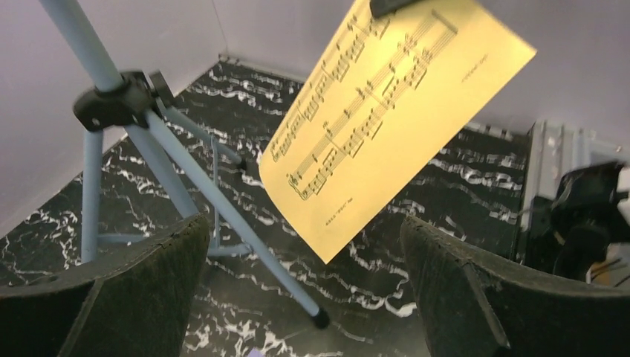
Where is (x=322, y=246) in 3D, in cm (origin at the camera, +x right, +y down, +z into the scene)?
(1.1, 5.3, 26.4)

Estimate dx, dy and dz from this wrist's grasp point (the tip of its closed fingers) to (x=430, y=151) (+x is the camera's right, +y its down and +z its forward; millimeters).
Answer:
(88, -39, 77)

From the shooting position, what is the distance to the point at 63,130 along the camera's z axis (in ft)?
1.821

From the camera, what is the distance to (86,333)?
0.068 m

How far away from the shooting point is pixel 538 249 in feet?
1.395

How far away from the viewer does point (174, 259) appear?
0.111m

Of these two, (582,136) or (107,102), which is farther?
(582,136)

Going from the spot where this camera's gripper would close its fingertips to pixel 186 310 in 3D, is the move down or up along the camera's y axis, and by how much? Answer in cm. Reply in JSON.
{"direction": "down", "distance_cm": 3.2}

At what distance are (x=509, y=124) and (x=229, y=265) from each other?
22.88 inches

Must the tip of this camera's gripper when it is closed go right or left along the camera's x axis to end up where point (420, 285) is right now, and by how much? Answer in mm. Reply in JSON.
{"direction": "right", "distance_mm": 45}

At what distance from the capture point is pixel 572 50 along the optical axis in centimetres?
49.7

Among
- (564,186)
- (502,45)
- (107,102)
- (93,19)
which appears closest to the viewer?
(502,45)

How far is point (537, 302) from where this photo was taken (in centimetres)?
6.1

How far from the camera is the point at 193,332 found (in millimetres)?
400

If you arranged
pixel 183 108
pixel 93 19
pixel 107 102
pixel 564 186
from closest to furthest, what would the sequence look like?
pixel 107 102
pixel 564 186
pixel 93 19
pixel 183 108

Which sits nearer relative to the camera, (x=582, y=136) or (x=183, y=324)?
(x=183, y=324)

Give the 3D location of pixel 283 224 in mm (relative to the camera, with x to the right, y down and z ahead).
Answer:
(-40, 65, 495)

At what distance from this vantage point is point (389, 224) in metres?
0.485

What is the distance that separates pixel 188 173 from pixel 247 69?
56.7 centimetres

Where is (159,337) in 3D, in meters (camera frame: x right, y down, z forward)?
(-0.047, 0.049, 0.101)

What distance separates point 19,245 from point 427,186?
2.140ft

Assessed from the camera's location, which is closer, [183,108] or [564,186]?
[564,186]

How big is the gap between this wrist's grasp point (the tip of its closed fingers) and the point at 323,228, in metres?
0.117

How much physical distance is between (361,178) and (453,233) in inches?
11.56

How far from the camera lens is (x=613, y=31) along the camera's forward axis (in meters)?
0.458

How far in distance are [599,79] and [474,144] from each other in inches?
8.05

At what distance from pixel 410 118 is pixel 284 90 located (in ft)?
1.713
